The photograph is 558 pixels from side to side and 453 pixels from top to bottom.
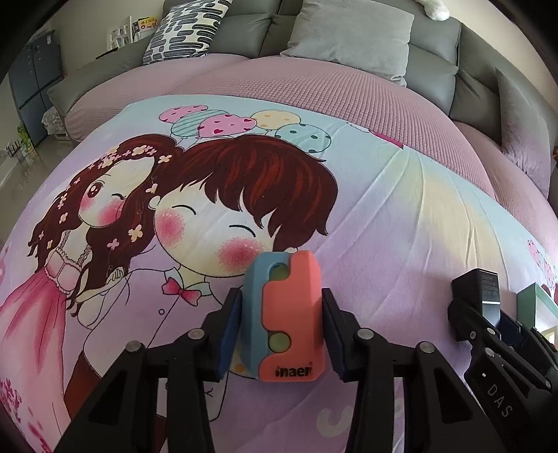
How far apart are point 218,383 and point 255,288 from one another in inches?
2.24

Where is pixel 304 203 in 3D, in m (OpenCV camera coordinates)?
(0.019, -0.026, 0.150)

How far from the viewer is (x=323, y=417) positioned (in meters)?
0.084

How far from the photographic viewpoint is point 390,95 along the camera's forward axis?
0.349m

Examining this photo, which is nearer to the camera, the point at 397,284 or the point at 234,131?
the point at 397,284

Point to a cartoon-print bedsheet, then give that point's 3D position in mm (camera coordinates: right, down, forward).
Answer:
(401, 216), at (100, -19, 153)

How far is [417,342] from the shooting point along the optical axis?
105mm

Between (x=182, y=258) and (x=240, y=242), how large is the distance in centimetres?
3.9

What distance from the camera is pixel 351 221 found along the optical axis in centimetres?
14.6

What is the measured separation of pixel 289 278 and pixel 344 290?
0.039 meters

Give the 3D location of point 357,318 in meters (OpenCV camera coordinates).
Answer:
(0.046, 0.046, 0.113)

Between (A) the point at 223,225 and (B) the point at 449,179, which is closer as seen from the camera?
(A) the point at 223,225

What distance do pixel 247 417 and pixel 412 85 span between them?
2.885ft

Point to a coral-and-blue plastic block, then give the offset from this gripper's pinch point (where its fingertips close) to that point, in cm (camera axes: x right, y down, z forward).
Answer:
[286, 314], offset (0.4, 0.0, -3.4)

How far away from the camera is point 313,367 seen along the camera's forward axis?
0.280ft

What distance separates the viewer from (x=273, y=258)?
0.368 feet

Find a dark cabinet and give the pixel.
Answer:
(31,94)

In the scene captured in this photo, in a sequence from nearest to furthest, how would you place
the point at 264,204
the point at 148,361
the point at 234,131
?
the point at 148,361
the point at 264,204
the point at 234,131

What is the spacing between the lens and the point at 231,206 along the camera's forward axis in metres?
0.145

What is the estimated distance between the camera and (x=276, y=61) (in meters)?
0.428
